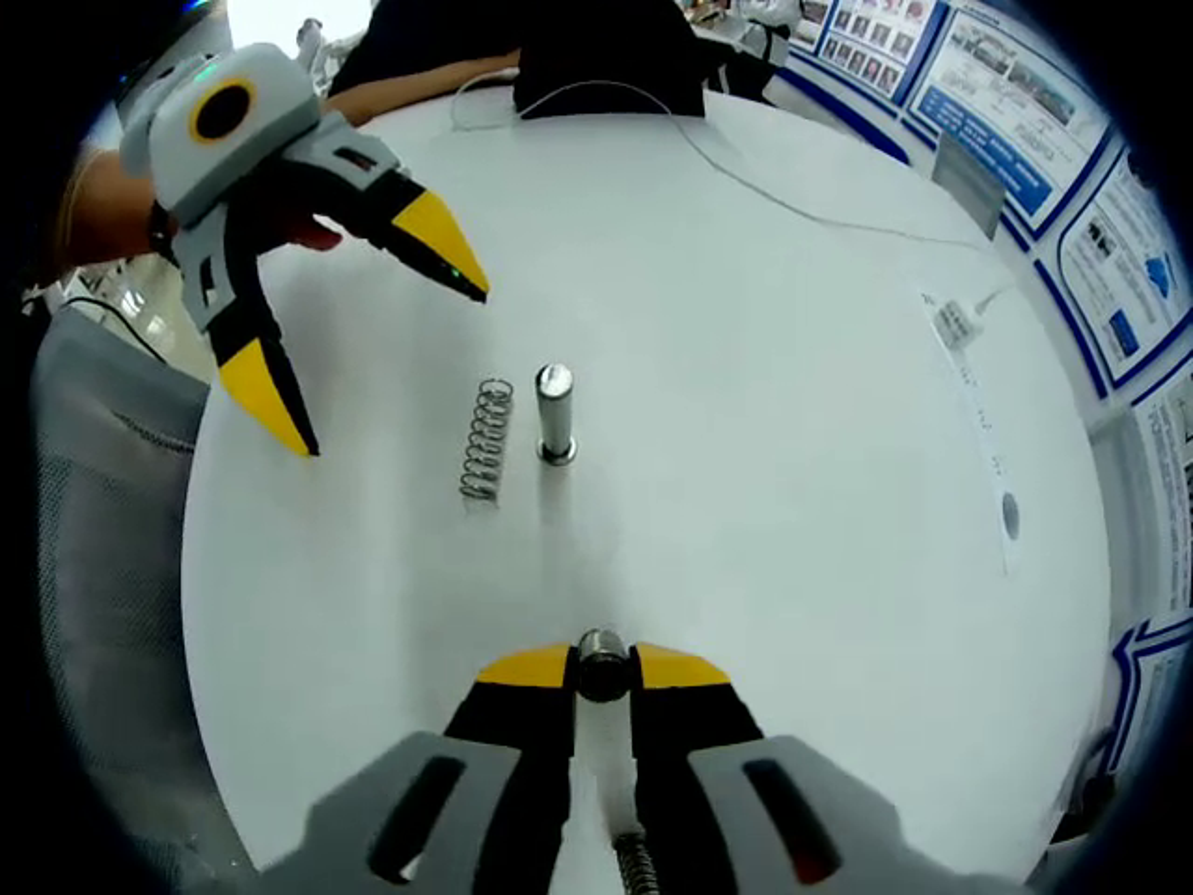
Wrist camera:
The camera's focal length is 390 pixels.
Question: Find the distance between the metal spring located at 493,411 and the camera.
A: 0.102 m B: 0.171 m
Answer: B

